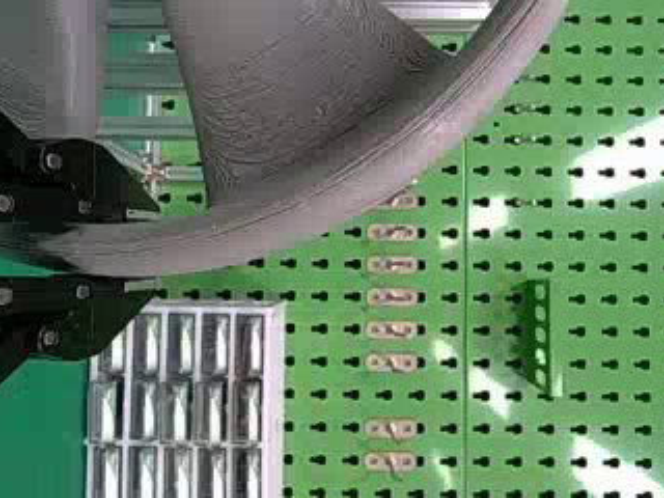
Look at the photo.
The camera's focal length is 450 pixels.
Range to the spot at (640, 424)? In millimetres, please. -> ~671 mm
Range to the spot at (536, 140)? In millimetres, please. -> ~695 mm
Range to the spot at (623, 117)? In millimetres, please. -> ~694 mm
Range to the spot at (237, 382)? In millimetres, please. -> ~532 mm
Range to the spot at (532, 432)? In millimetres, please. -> ~673 mm
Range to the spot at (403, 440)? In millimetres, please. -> ~676 mm
